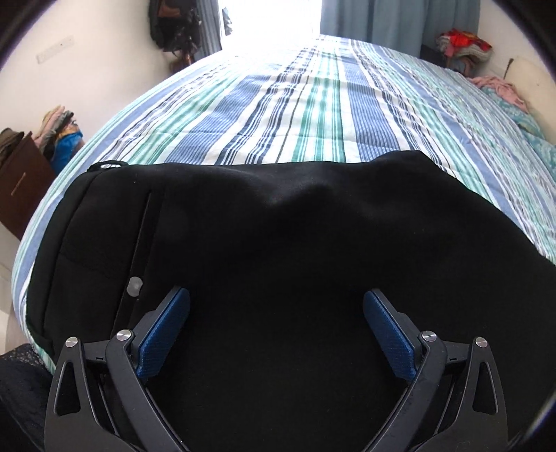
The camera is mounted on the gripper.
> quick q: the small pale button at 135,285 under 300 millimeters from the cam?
Yes.
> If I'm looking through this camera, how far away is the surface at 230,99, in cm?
About 28.2 centimeters from the camera.
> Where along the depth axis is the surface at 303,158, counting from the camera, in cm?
Approximately 18.5 centimeters.
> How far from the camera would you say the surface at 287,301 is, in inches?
Depth: 4.2 inches.
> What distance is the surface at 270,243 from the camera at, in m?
0.114 meters.
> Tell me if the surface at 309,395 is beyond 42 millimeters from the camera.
Yes.
